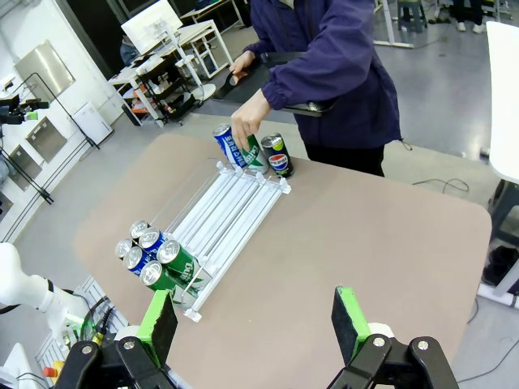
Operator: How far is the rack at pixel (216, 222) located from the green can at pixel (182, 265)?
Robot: Approx. 200 mm.
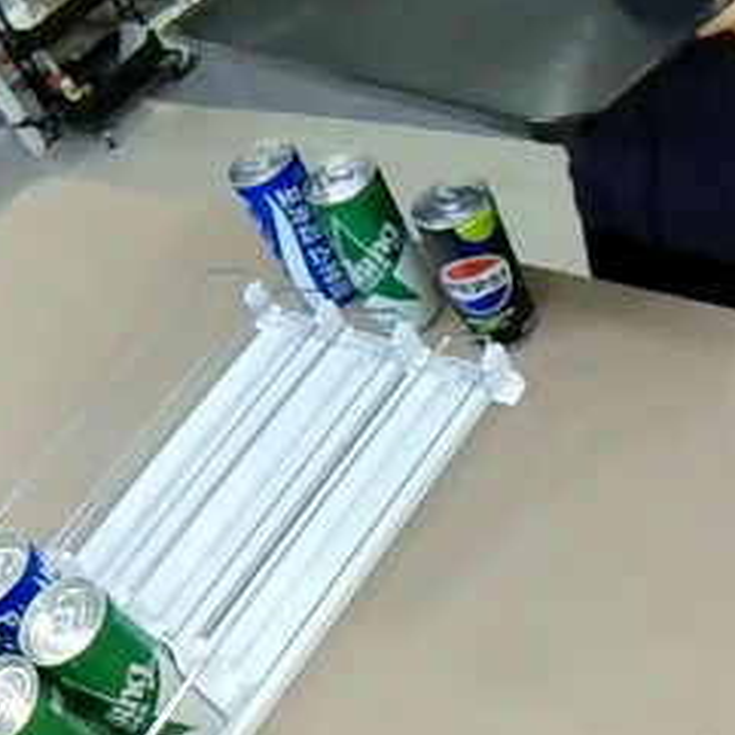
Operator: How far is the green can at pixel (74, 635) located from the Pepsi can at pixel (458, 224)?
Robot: Approx. 327 mm.
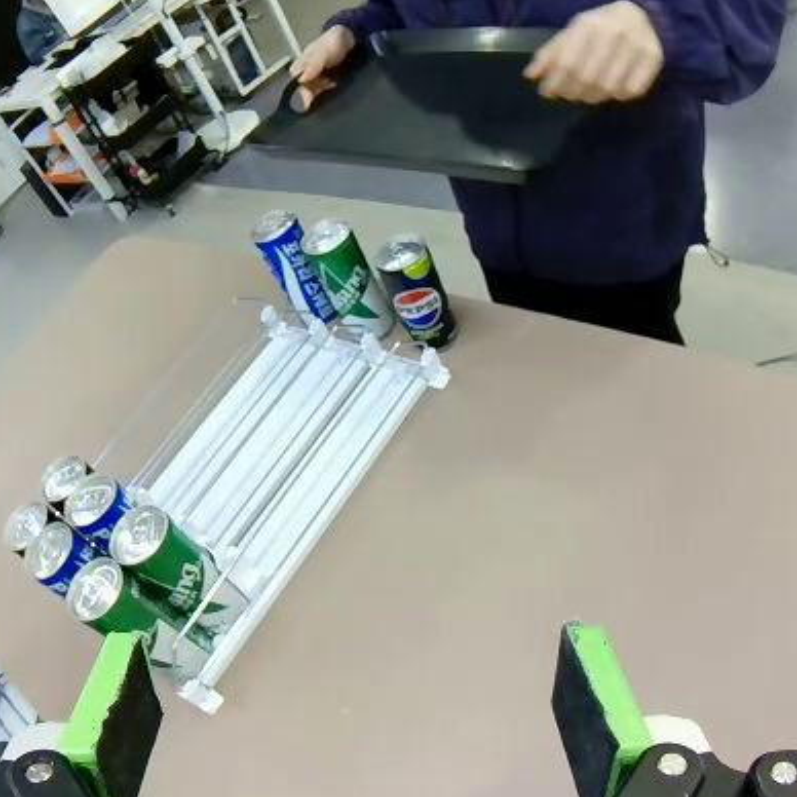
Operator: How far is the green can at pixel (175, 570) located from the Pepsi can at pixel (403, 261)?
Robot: Approx. 330 mm.
